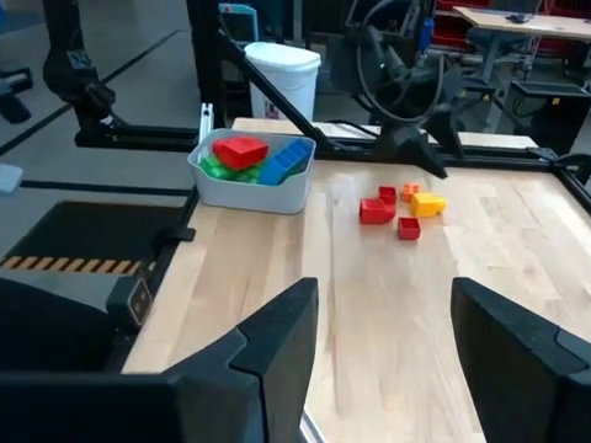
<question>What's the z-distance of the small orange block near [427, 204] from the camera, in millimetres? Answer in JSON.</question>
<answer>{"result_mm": 683}</answer>
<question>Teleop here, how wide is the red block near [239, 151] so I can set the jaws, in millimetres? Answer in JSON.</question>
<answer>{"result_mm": 86}</answer>
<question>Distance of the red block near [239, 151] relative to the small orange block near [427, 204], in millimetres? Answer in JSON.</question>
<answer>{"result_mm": 326}</answer>
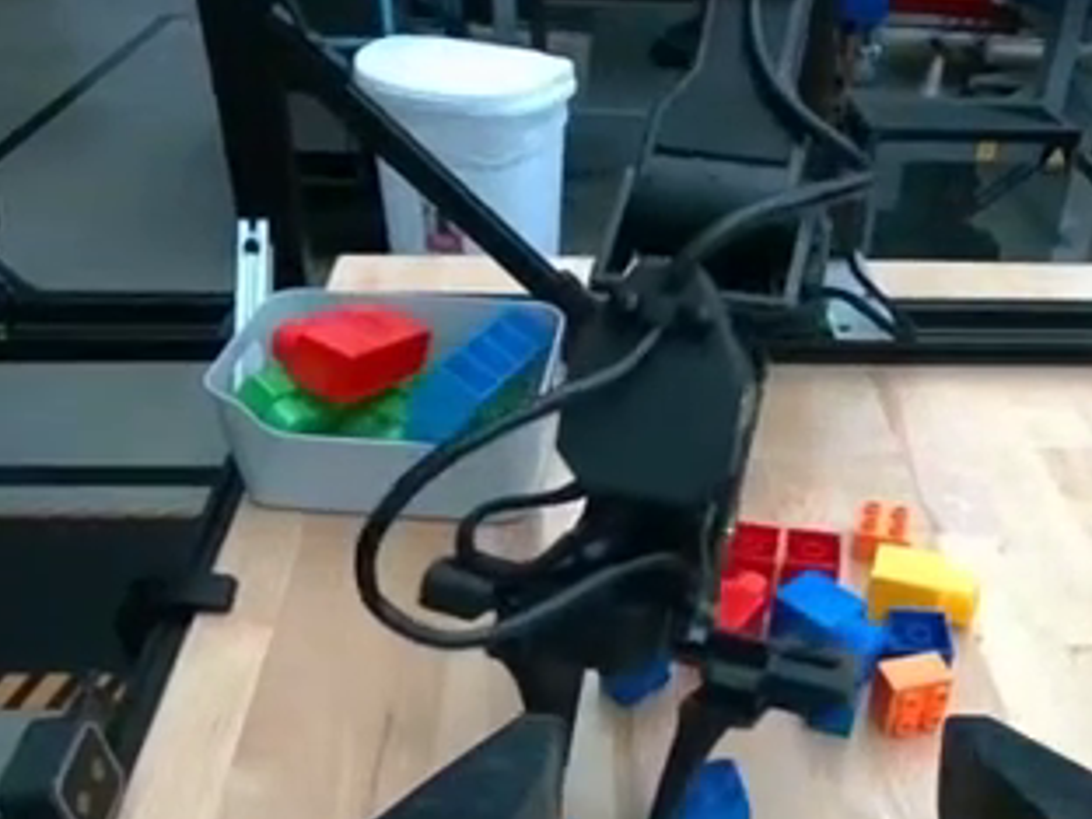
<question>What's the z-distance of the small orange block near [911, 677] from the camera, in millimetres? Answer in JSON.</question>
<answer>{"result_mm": 543}</answer>
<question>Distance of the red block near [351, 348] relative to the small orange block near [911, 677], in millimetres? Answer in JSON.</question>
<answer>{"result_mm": 365}</answer>
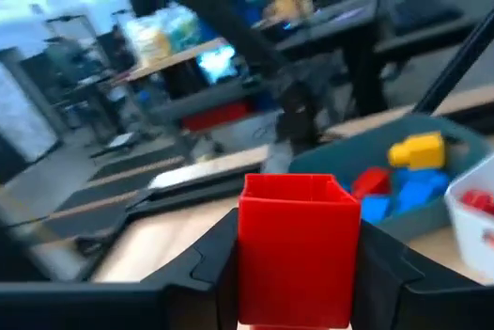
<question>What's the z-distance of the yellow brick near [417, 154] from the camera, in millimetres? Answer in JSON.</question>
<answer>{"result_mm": 368}</answer>
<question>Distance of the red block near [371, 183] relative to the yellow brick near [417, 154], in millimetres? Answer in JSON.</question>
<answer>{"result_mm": 64}</answer>
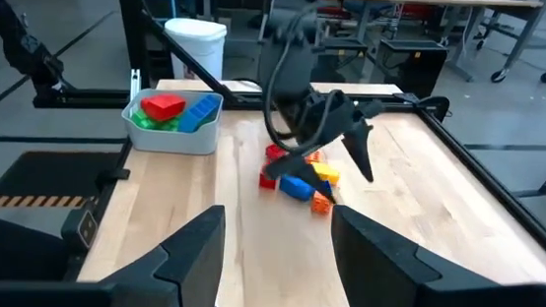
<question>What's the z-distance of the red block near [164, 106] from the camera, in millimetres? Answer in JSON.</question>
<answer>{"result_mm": 658}</answer>
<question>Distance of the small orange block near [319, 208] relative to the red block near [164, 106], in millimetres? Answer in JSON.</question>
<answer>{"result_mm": 369}</answer>
